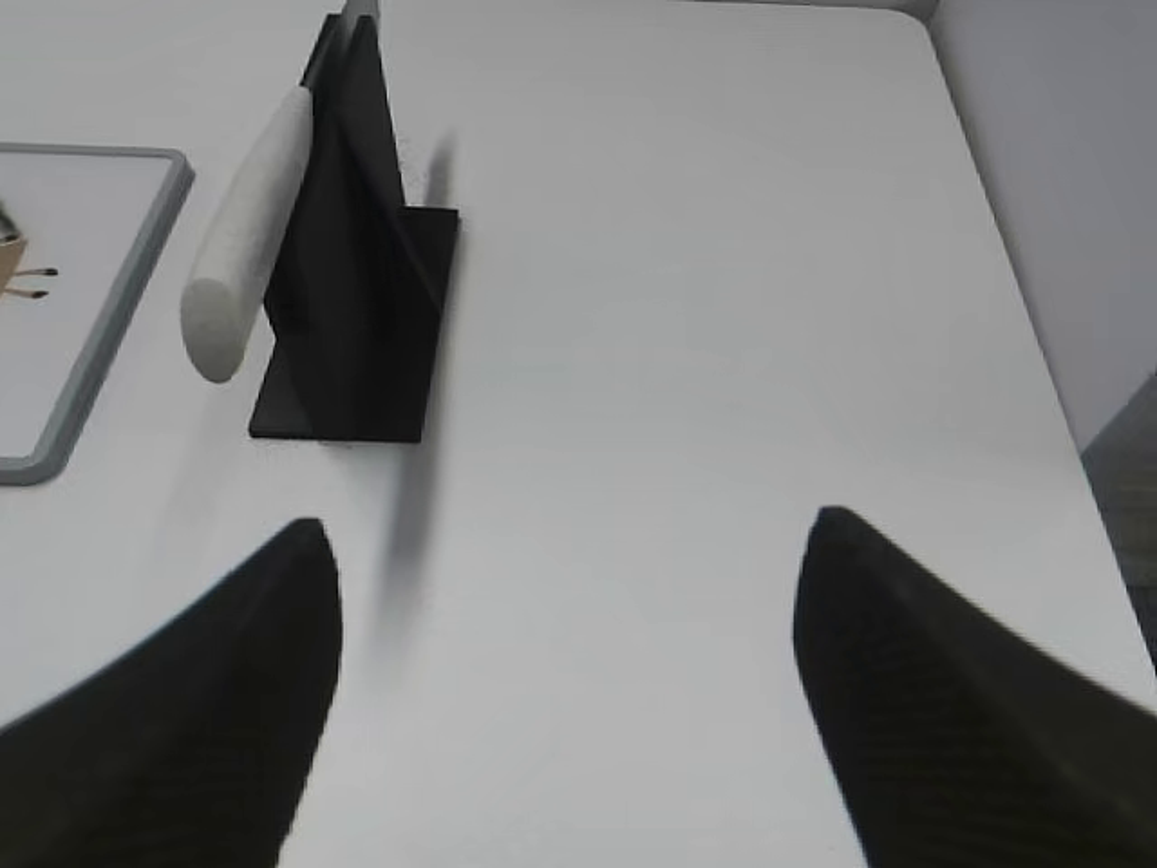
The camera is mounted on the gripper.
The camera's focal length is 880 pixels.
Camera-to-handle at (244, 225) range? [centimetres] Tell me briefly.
28.4 cm from the camera.
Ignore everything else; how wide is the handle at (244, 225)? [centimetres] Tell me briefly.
Probably around 2.2 cm.
